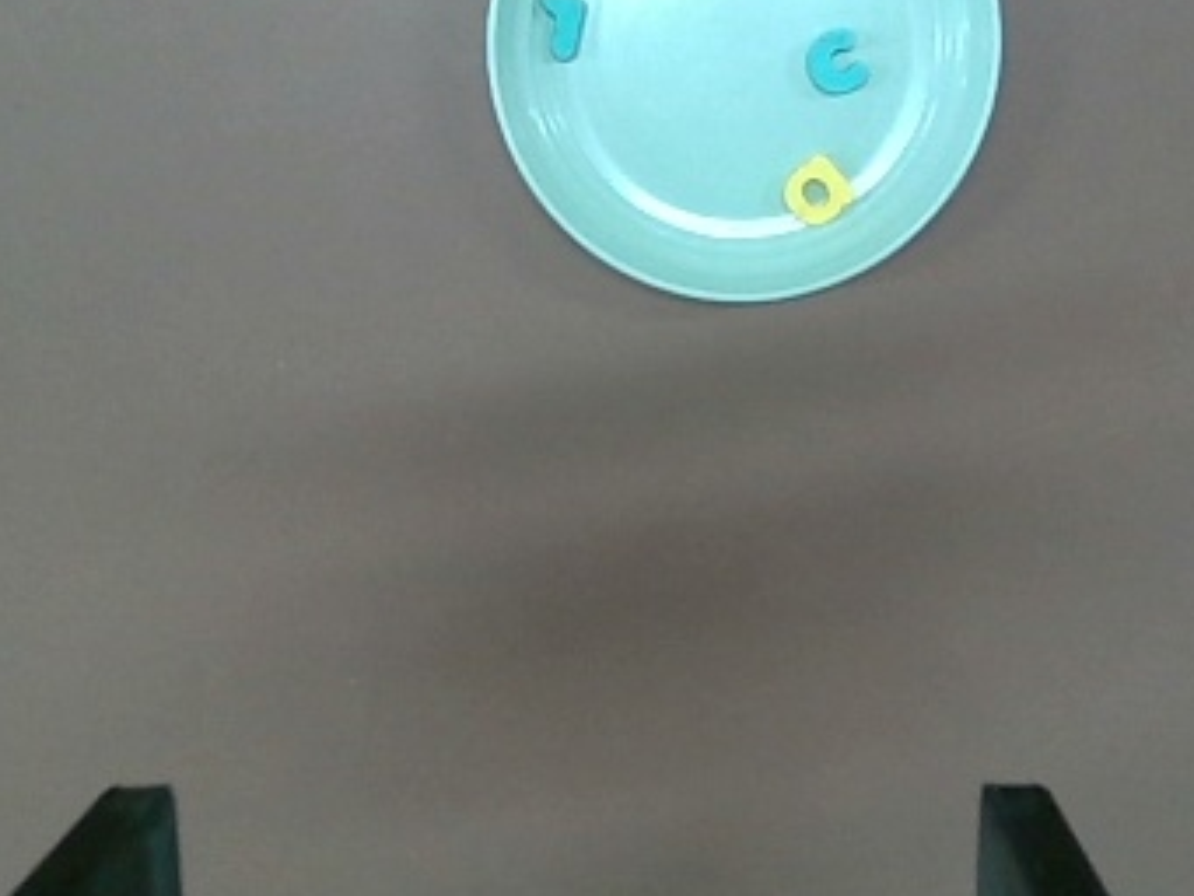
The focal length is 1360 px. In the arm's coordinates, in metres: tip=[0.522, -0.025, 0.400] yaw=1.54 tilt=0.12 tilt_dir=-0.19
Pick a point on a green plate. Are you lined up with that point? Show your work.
Green plate: pixel (695, 166)
Going straight down, the gripper lands at: (660, 261)
Gap right in the picture ≈ 0.015 m
Gap up in the picture ≈ 0.036 m
Picture right, in the arm's axes = (cos(yaw), sin(yaw)) = (cos(1.54), sin(1.54)) = (0.031, 1.000)
Picture up, in the arm's axes = (-sin(yaw), cos(yaw)) = (-1.000, 0.031)
Move = gap right × picture right + gap up × picture up = 0.015 × (0.031, 1.000) + 0.036 × (-1.000, 0.031) = (-0.036, 0.016) m
Goal = tip + move = (0.522, -0.025) + (-0.036, 0.016) = (0.486, -0.009) m
Distance to move = √((-0.036)² + 0.016²) = 0.039 m
Lined up (within 0.02 m)? 0.039 ≥ 0.02, so no
